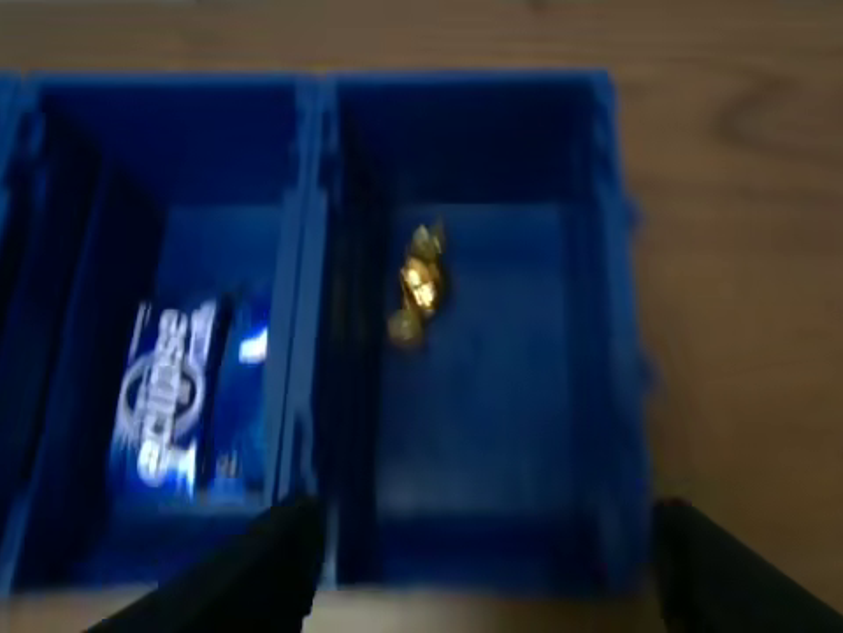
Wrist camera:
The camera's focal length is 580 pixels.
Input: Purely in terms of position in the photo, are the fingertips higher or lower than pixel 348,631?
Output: Higher.
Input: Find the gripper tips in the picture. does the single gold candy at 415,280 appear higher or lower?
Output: Higher.
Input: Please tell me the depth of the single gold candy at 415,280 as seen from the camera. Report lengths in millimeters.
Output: Roughly 243 mm.
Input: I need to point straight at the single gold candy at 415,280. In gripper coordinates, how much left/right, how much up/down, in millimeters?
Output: Left by 35 mm, then down by 26 mm.
